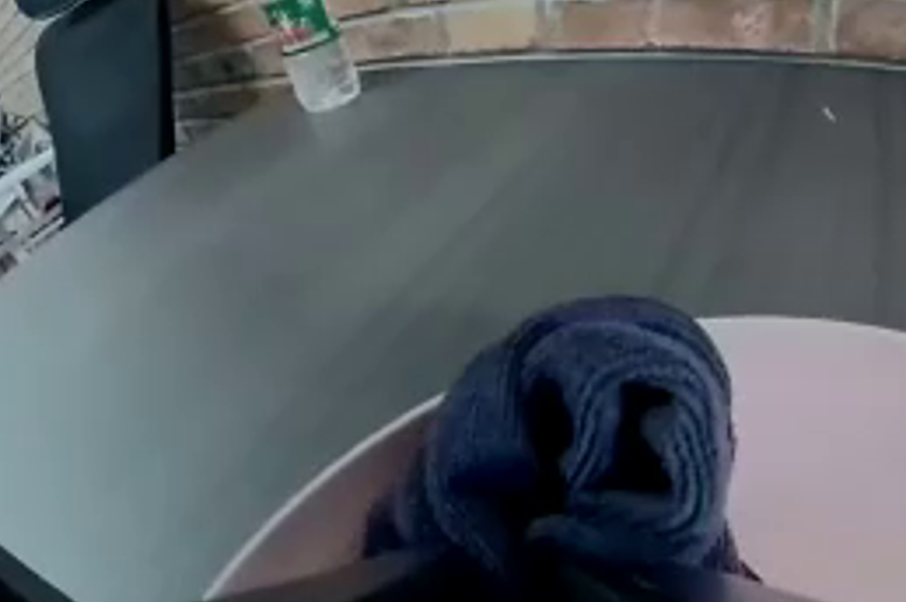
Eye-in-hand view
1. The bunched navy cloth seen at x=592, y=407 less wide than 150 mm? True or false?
True
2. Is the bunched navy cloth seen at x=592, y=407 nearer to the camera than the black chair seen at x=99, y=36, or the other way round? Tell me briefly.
The bunched navy cloth is closer.
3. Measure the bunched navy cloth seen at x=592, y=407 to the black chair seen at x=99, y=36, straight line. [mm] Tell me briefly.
Around 935 mm.
